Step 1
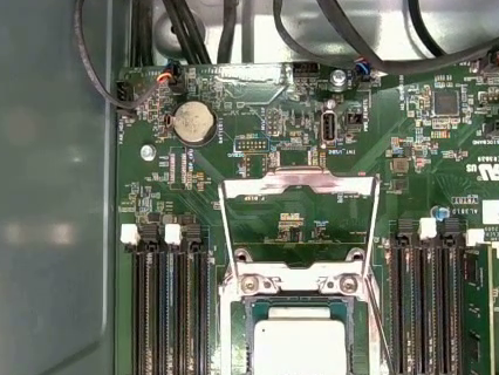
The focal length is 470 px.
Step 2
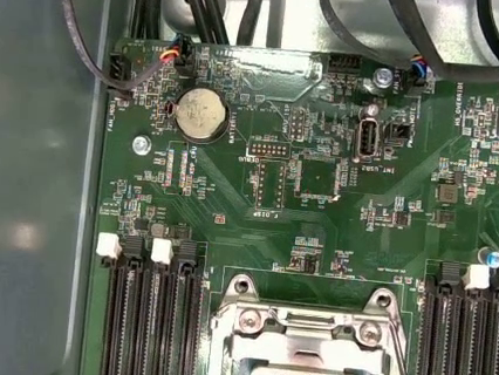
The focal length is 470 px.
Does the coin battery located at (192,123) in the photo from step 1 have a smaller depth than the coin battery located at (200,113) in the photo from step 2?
no

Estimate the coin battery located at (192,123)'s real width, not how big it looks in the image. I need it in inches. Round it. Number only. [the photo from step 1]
1

